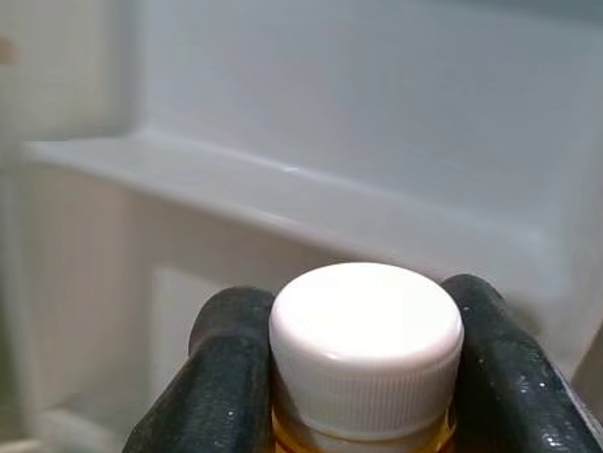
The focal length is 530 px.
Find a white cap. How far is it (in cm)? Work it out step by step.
Location: (364, 334)
Edges: (275, 361), (457, 361)
Span in the image = 457 - 275 = 182 px
Actual span: about 2.5 cm
Distance from the camera = focal length * actual span / span in the image = 530 * 2.5 / 182 = 7.3 cm
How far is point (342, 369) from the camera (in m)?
0.07
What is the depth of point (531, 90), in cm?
26.5
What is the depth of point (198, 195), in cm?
29.5
